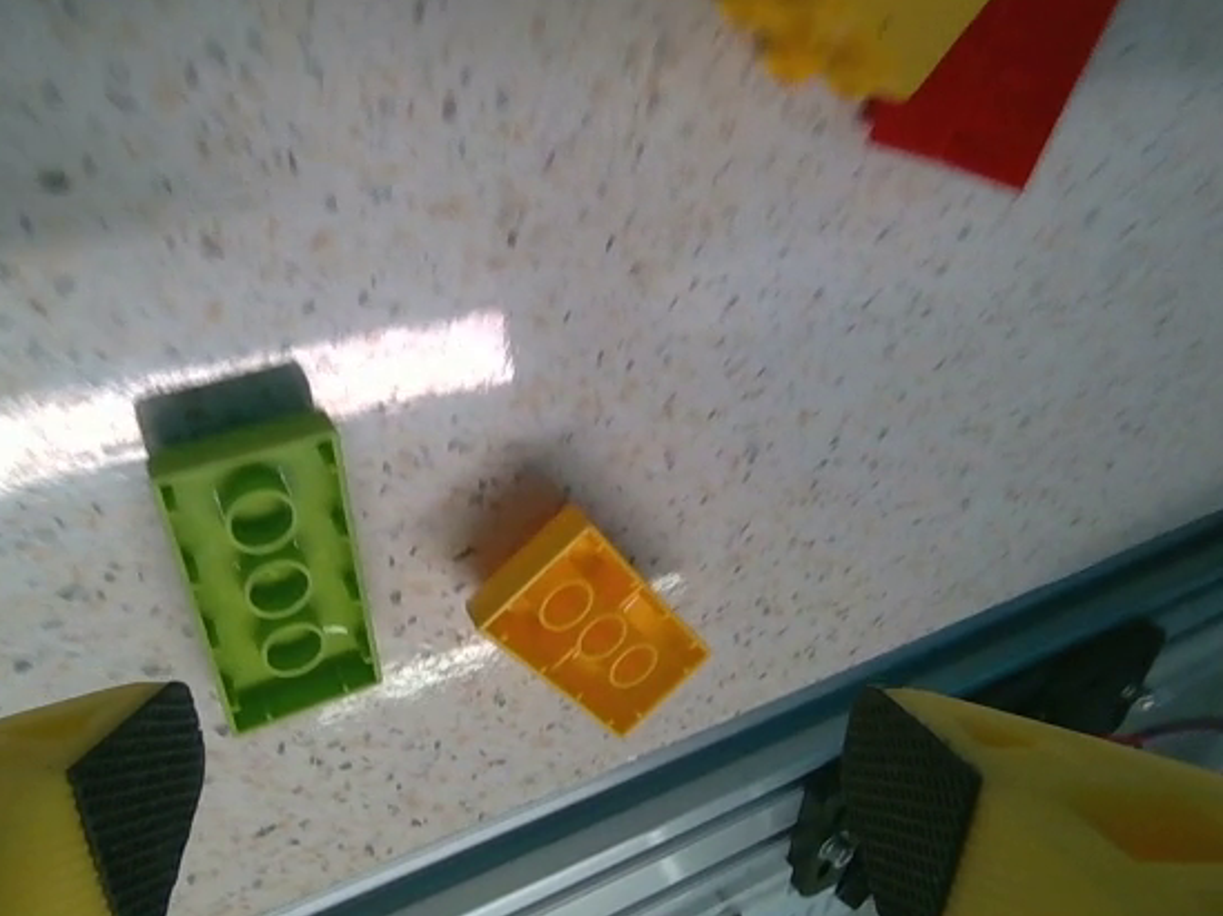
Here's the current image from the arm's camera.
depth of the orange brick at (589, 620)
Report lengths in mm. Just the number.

191

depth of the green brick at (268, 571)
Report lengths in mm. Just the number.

159

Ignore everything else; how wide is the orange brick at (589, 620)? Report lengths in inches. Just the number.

1.2

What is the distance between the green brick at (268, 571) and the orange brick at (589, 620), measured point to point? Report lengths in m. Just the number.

0.072

